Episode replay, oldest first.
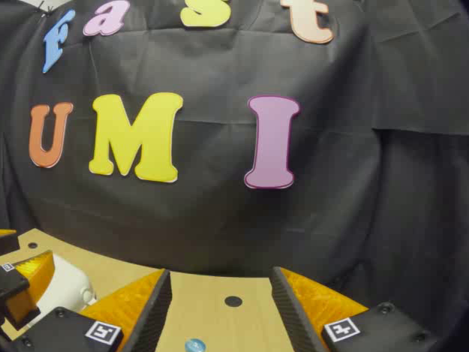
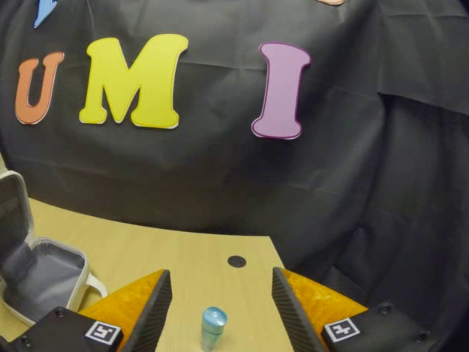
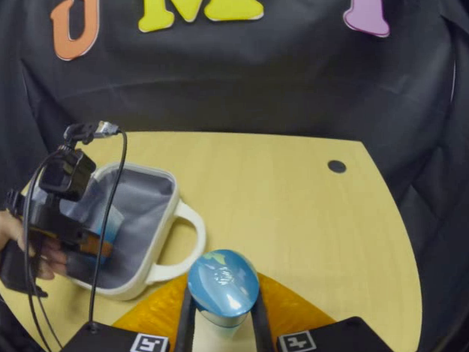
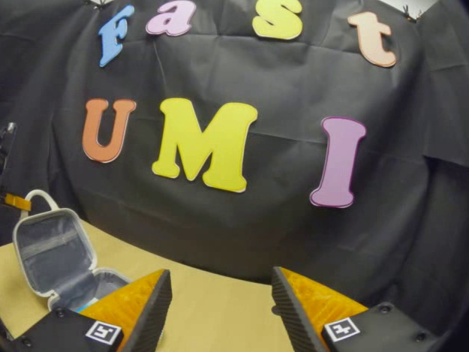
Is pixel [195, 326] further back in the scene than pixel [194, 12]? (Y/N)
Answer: N
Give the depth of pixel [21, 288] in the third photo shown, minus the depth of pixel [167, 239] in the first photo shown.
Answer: -58.3 cm
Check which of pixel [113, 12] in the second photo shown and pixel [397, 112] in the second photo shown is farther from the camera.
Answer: pixel [397, 112] in the second photo shown
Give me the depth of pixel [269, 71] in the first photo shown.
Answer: 68.3 cm
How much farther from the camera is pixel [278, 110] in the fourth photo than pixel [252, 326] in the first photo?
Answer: 17.1 cm
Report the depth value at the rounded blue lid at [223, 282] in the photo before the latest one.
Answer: 11.0 cm
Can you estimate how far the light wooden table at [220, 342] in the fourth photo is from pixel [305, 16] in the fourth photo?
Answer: 115.7 cm
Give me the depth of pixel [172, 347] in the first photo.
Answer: 41.6 cm
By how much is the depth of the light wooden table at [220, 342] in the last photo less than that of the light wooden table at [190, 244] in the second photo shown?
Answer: 22.3 cm
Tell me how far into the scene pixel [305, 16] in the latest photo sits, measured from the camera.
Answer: 67.2 cm
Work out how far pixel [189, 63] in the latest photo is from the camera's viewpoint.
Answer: 77.9 cm
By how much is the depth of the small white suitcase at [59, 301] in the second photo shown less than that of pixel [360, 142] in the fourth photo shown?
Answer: 32.7 cm
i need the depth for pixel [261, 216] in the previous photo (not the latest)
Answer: 46.8 cm
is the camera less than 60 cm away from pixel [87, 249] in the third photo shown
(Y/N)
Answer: Y
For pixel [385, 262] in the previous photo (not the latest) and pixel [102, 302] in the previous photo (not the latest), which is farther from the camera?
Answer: pixel [385, 262] in the previous photo (not the latest)
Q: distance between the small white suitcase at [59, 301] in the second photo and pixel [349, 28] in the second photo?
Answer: 114.4 cm
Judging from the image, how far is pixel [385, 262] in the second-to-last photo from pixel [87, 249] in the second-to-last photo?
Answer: 49.4 cm
